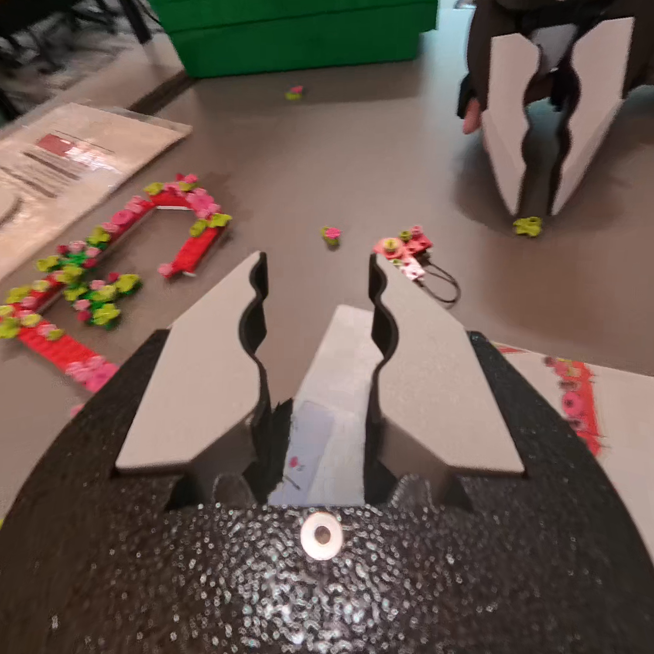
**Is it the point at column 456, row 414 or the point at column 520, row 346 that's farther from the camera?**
point at column 520, row 346

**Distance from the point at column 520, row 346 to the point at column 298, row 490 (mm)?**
127

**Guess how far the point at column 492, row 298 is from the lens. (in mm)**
196

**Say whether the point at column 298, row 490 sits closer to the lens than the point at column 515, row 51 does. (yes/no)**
Yes.

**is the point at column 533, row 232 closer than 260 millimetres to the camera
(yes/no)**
Yes.

